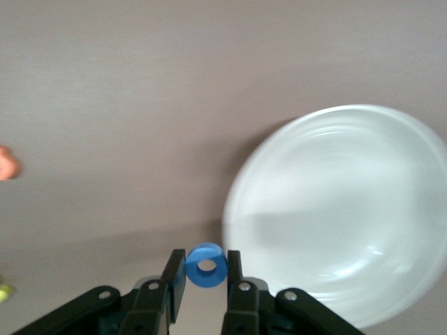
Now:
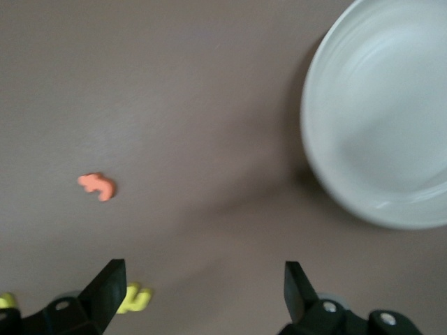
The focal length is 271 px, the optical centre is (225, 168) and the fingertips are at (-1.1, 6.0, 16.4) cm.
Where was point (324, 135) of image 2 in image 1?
[249, 202]
